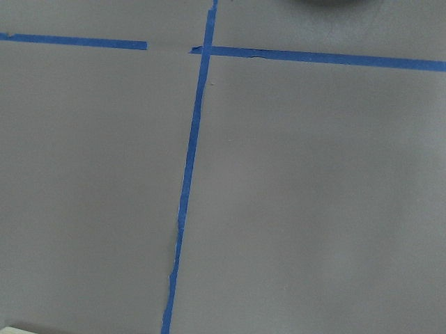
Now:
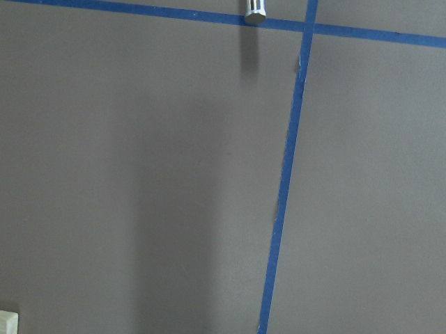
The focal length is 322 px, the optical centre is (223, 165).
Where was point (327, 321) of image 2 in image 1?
out of view
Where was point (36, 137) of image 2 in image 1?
[298, 199]
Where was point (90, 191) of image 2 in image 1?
[359, 260]
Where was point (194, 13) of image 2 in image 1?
out of view
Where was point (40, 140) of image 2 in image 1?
[302, 203]
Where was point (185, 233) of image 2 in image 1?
out of view
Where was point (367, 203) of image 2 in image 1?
out of view
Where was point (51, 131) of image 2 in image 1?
[316, 193]
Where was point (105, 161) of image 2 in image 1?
[379, 227]
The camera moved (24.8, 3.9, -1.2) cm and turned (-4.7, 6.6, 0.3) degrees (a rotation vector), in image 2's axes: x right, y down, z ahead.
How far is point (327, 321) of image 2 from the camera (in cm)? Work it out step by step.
Match in image 1: out of view, so can't triangulate
Estimated depth: about 34.5 cm
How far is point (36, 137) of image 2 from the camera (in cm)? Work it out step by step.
Match in image 1: (298, 199)
Lens distortion: small
Corrected for the turn = (298, 199) rotated by (4.7, -6.6, -0.3) degrees = (260, 172)
Shift in x = 260 - 36 = 224 px
Pixels from centre = 260 - 223 = 37 px
Depth = (focal length * move right - pixels from centre * move ahead) / shift = (322 * 24.8 - 37 * (-1.2)) / 224 = (7985.6 - (-44.4)) / 224 = 8030 / 224 = 35.8 cm
